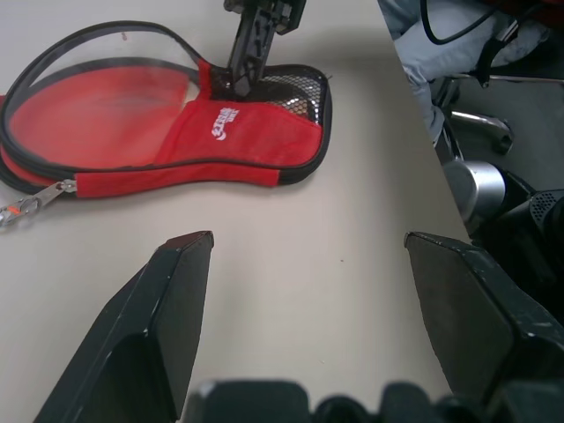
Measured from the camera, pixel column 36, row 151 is 9.2 in away.
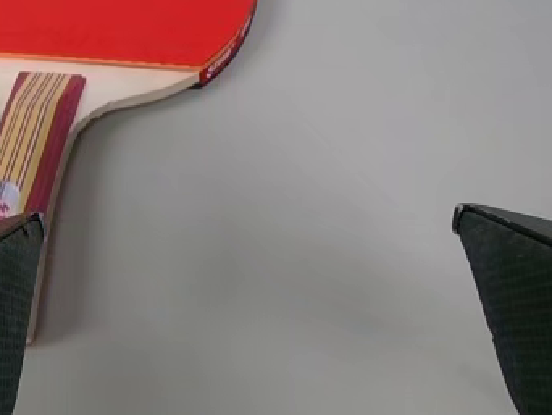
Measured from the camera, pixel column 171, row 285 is 8.0 in away.
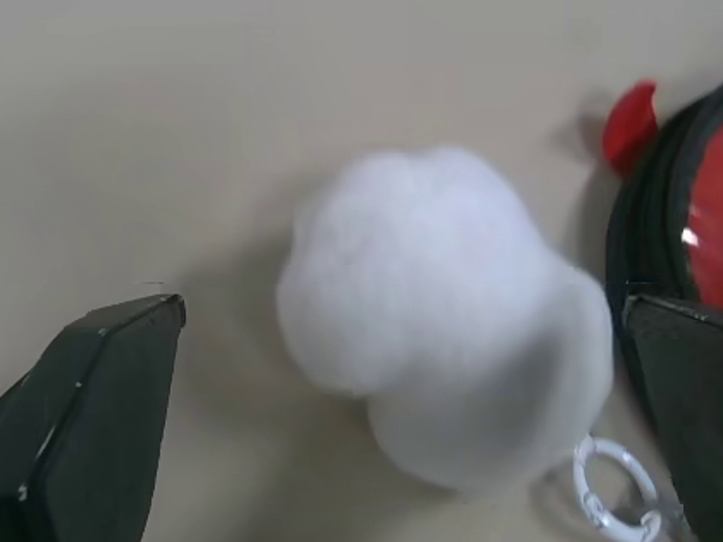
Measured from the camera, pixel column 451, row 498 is 5.1 in away.
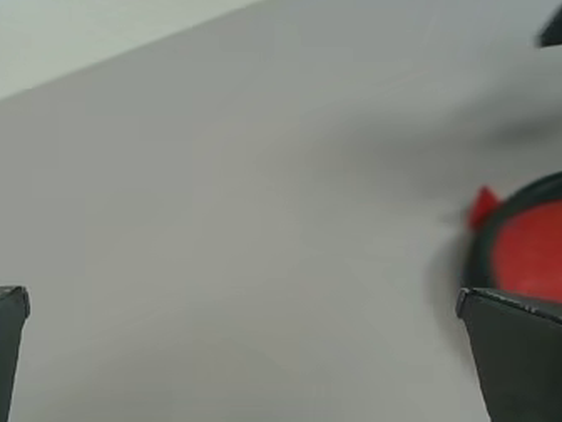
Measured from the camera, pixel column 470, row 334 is 4.2 in away.
